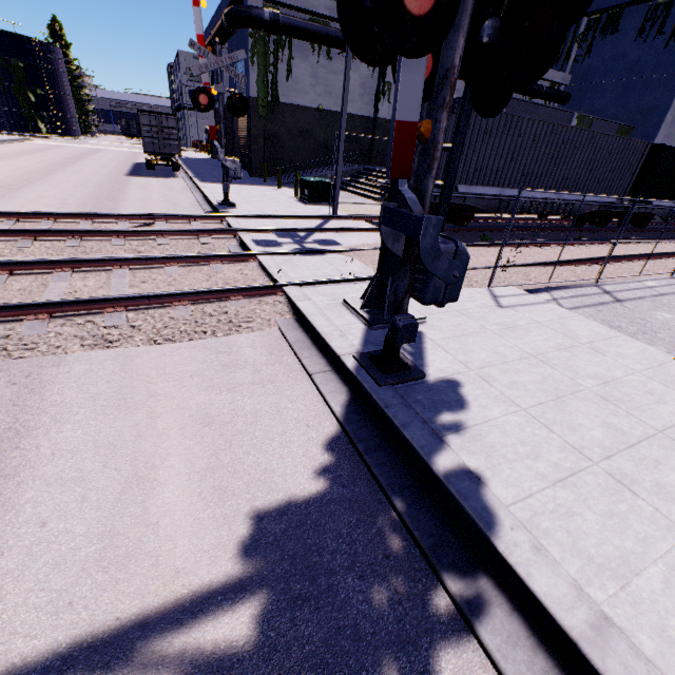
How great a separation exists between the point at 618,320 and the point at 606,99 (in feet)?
116

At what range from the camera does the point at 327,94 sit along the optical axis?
81.9 feet

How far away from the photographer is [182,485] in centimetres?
294

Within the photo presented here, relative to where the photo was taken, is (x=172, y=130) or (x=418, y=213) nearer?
(x=418, y=213)

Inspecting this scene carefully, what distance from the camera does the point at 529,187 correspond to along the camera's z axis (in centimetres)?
1389

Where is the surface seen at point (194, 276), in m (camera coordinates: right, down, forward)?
(-2.93, -1.24, 6.92)

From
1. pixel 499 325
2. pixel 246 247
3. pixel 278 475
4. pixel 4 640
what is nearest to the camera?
pixel 4 640

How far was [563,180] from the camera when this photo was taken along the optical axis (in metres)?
14.5

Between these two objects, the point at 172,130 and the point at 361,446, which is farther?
the point at 172,130

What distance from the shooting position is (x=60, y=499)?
2.73 m

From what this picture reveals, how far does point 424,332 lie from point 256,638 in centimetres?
427

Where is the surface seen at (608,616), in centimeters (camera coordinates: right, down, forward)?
(172, 177, 214)

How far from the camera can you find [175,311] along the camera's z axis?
5.46 metres

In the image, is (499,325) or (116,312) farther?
(499,325)

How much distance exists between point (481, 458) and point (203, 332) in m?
4.14

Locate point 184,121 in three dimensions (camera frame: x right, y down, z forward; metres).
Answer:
(-31.86, -44.77, 70.06)

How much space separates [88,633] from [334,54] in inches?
1221

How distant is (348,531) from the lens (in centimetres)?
273

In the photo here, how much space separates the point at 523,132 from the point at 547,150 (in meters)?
1.70

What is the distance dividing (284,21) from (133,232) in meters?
20.5

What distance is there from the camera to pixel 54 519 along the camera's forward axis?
2588 millimetres

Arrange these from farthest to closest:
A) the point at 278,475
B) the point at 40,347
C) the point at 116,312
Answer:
the point at 116,312 → the point at 40,347 → the point at 278,475

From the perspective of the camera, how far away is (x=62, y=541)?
2.46 metres
